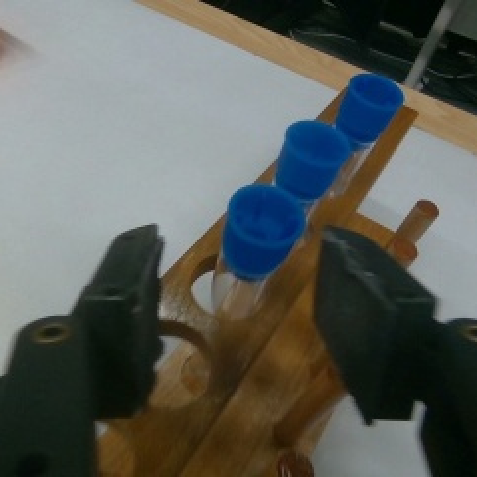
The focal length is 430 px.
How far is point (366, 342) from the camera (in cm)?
7.3
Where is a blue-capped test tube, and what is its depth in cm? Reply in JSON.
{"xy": [374, 98], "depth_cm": 12.6}
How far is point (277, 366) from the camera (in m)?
0.185
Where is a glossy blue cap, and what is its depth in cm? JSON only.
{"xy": [265, 217], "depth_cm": 7.8}
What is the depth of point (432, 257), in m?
0.254
